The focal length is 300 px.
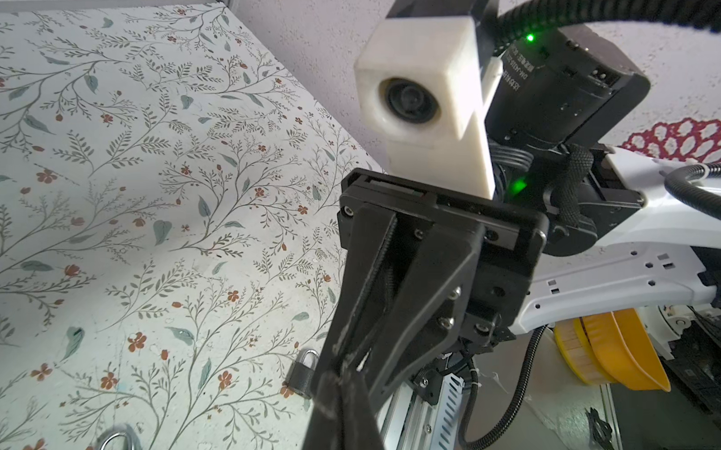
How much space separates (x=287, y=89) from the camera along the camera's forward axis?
2.070ft

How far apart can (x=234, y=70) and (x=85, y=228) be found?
0.387m

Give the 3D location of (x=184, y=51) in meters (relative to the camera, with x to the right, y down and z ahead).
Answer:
(-0.318, -0.293, 0.516)

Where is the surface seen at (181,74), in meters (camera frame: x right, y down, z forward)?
(-0.306, -0.240, 0.488)

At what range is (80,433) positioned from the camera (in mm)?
246

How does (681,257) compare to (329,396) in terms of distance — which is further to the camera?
(681,257)

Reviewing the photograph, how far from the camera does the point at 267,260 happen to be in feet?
1.383

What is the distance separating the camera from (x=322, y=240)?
0.496m

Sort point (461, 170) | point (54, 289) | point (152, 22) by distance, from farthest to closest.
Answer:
point (152, 22), point (54, 289), point (461, 170)

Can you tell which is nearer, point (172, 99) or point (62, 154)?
point (62, 154)

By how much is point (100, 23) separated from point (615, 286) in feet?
2.600

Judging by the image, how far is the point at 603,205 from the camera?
0.217 m

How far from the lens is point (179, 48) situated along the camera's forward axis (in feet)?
1.679

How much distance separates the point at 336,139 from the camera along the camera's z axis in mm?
647

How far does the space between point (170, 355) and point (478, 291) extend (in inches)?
12.35

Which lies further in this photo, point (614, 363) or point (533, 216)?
point (614, 363)

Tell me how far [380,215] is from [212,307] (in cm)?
29.5

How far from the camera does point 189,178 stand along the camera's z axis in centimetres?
40.9

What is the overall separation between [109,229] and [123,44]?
1.032 feet

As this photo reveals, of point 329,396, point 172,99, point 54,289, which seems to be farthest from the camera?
point 172,99

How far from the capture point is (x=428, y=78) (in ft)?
0.269

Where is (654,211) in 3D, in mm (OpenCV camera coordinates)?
(211, -9, 228)

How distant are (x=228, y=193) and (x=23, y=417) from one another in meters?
0.290
